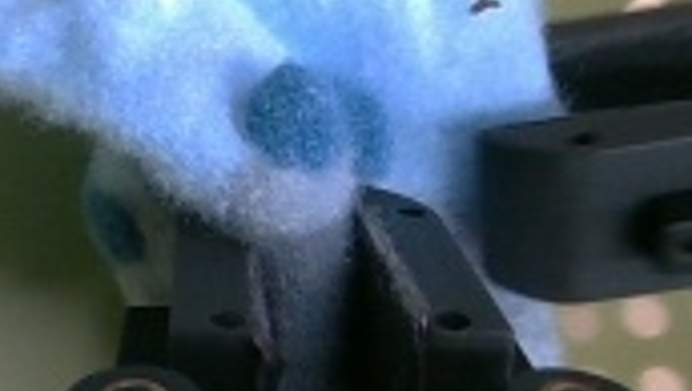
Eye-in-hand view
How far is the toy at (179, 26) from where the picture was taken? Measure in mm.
Looks like 86mm.

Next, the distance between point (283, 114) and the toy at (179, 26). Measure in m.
0.014m

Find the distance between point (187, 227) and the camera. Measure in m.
Point (187, 227) sits about 0.092m away.

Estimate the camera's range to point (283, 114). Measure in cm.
That's 9.0cm.

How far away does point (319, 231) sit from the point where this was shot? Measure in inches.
Around 3.6in.

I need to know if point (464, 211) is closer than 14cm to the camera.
yes

